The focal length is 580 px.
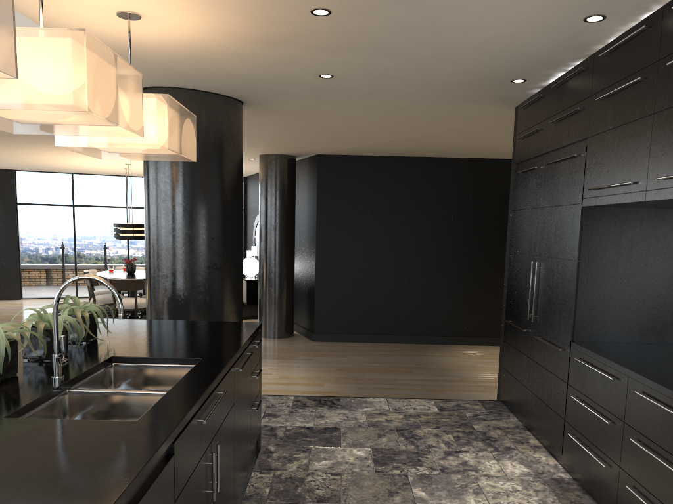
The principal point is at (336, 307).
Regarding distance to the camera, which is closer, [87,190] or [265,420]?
[265,420]

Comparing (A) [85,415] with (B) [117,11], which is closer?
(A) [85,415]

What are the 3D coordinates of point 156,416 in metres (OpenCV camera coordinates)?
(-0.58, 0.35, 1.88)

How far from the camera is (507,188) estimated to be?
27.4 ft

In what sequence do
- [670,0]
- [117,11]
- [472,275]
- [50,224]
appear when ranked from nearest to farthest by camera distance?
[670,0] → [117,11] → [472,275] → [50,224]

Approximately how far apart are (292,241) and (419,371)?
299cm

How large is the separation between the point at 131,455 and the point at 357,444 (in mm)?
2565

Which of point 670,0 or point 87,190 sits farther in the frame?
point 87,190

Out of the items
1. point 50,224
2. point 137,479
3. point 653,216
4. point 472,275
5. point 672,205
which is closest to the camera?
point 137,479

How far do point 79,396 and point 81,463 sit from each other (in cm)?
84

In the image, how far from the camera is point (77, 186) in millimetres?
12640

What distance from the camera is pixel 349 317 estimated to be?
863 cm

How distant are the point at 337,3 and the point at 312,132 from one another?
3.79 metres

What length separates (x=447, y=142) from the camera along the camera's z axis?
272 inches

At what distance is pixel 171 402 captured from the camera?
2028 mm

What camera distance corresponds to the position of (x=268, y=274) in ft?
28.5

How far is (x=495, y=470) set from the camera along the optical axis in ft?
11.8

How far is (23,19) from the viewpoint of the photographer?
415cm

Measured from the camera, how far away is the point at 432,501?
10.4 ft

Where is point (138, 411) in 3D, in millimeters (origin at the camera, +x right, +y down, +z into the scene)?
(-776, 409, 2273)

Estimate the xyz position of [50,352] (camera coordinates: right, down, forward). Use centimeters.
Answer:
(-127, 20, 258)

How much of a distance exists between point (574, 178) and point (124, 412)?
2.90 meters

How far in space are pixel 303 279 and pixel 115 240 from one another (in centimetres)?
610
